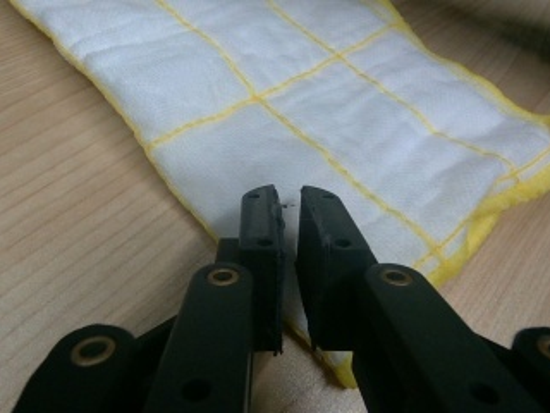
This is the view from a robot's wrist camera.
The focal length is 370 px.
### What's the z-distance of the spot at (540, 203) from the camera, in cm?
about 14.8 centimetres

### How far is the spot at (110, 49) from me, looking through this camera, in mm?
about 127 millimetres

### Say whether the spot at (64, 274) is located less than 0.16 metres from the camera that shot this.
yep

